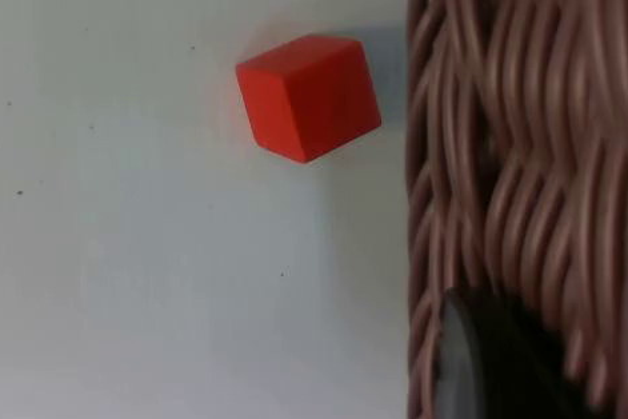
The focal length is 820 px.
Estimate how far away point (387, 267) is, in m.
0.29
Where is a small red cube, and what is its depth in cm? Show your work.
Position in the image: (307, 95)
Endpoints: (249, 116), (371, 79)
Size in the image = √((371 - 249)² + (116 - 79)²) = 127 px
Real size ≈ 3.9 cm
Depth = focal length × real size / size in the image = 820 × 3.9 / 127 = 25.2 cm
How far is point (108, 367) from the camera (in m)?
0.25
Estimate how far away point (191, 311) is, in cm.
26.2
